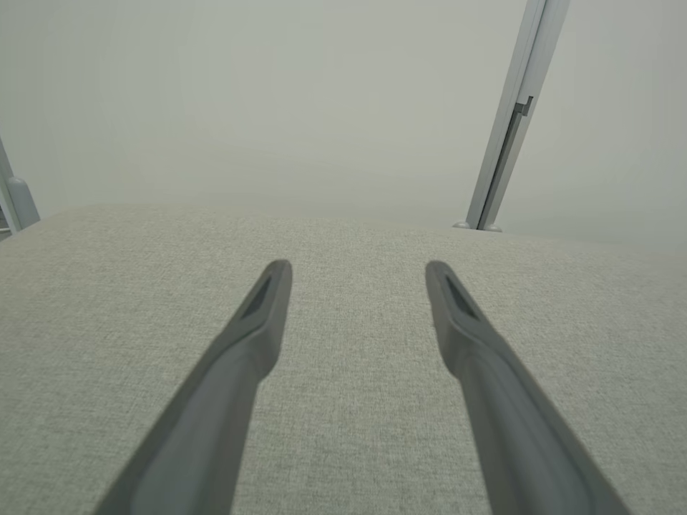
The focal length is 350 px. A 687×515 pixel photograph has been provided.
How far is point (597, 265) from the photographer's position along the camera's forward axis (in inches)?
14.74

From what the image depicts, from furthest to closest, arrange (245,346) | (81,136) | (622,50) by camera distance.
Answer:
(81,136)
(622,50)
(245,346)

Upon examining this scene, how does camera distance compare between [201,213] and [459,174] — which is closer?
[201,213]

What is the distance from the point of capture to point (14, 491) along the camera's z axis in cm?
17.1

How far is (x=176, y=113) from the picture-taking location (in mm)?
690

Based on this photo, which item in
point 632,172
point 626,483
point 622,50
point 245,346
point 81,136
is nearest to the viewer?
point 245,346

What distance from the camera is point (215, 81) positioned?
0.651m

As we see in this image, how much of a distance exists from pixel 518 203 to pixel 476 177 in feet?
0.382

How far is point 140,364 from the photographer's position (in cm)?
23.6

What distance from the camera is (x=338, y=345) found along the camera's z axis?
253 mm

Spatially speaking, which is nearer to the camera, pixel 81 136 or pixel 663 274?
pixel 663 274

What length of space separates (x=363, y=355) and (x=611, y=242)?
0.783 metres

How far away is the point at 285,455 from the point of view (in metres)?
0.189

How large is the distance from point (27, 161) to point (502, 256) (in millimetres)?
974

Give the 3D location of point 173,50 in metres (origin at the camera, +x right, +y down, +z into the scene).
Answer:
(-0.303, -0.371, 0.629)

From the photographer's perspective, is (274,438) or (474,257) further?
(474,257)

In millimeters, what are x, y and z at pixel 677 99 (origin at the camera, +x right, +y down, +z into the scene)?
(618, -294, 578)

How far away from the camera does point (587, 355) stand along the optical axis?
25.3 centimetres

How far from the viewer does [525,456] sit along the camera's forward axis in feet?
0.179

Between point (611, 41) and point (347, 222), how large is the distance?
571 millimetres

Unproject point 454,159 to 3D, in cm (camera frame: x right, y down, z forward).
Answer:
(22.2, -19.8, 68.1)

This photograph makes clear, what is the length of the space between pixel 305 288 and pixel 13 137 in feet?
2.772

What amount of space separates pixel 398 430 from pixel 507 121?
62.7cm
